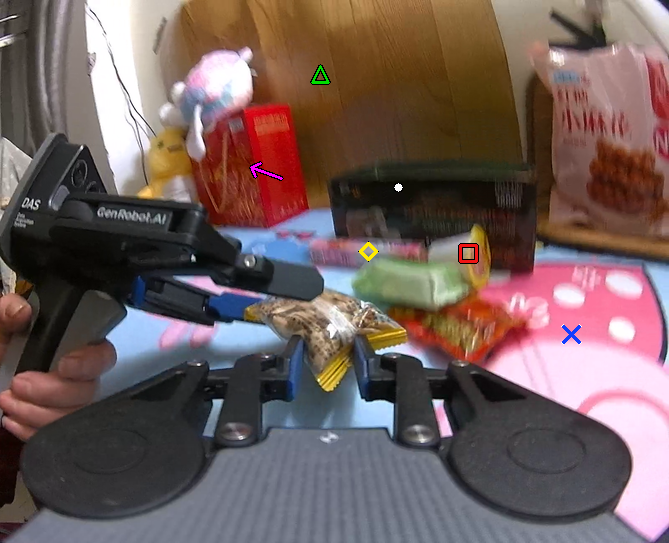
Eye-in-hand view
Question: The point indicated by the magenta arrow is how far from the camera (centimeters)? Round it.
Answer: 46 cm

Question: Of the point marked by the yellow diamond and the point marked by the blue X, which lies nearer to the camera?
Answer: The point marked by the blue X

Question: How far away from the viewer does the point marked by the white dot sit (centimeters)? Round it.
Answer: 27 cm

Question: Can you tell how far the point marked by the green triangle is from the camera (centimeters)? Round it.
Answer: 45 cm

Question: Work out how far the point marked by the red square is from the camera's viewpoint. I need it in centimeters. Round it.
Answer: 22 cm

